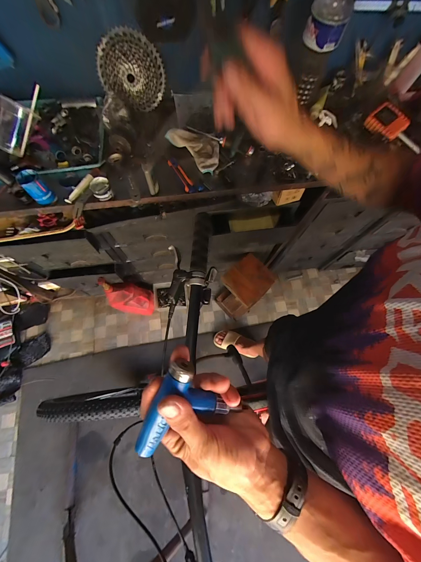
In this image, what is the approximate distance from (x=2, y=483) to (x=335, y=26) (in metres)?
2.206

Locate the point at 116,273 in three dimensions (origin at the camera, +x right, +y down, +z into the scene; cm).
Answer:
(-45.0, -3.6, 111.1)

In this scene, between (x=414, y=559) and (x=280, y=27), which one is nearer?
(x=414, y=559)

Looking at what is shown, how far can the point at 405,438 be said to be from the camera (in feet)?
0.594

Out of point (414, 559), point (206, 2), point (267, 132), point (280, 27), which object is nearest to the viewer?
point (414, 559)

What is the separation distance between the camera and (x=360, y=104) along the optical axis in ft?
2.592

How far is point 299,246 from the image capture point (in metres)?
1.243

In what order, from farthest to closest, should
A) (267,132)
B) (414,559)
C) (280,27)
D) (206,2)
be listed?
(280,27) → (206,2) → (267,132) → (414,559)

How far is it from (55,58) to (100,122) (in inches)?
7.10

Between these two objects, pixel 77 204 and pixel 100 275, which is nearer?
pixel 77 204

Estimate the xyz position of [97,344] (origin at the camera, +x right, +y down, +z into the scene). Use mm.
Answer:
(-691, 386, 1417)

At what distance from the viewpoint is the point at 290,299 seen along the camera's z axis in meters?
1.562

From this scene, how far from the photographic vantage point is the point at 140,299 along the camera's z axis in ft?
4.201

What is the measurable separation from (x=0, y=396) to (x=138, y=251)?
1.119 metres

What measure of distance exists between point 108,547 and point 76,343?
0.977 metres

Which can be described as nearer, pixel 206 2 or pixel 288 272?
pixel 206 2

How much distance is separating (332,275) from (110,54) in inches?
63.00

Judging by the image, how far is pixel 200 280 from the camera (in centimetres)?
45.4

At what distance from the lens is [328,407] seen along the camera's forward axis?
28.2 cm

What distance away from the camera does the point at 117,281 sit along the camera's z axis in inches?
45.23

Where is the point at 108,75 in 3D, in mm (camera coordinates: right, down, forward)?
(-292, -588, 663)

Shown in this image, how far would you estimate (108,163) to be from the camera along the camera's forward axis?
2.269 feet

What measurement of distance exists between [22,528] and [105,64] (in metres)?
1.903
